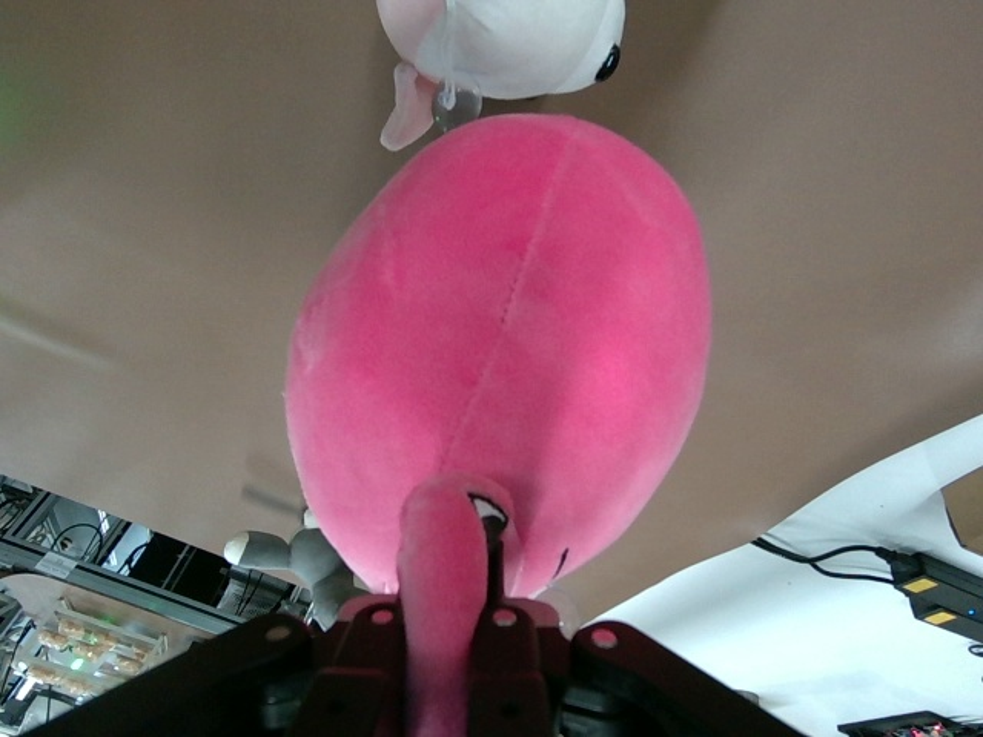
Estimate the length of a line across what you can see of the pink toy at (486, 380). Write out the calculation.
True size: about 16.0 cm
Opposite edges: (344, 559), (656, 166)
Size in pixels = sqrt((656 - 344)^2 + (559 - 166)^2) = 502 px
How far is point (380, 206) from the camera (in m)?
0.193
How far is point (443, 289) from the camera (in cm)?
17.3
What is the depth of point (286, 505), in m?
0.944
